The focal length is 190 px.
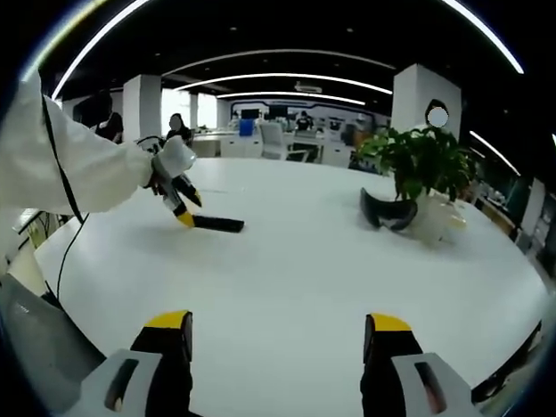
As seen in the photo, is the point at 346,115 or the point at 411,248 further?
the point at 346,115

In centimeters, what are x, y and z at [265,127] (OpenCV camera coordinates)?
(-13.5, -92.6, 201.3)

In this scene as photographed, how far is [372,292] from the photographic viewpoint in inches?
10.30

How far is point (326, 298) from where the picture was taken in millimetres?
255

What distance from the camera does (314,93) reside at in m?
4.519

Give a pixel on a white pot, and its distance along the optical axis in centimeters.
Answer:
(429,226), 37.8 centimeters

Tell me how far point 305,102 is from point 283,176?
5007 millimetres

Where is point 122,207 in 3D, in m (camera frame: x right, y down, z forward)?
(-0.551, -0.020, 0.502)

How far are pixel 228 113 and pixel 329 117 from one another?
2.929 metres

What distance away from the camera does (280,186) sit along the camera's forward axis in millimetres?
693

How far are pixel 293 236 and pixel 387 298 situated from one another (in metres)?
0.231

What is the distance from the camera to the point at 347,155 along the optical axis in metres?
2.329

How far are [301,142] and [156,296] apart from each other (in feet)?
8.283

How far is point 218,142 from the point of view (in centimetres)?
263.8

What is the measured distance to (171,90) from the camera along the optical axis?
3539mm

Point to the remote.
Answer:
(214, 224)

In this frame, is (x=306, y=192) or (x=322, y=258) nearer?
(x=322, y=258)

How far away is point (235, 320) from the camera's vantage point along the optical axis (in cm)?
21.3

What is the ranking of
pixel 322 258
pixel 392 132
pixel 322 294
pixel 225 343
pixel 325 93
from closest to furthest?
pixel 225 343 < pixel 322 294 < pixel 322 258 < pixel 392 132 < pixel 325 93
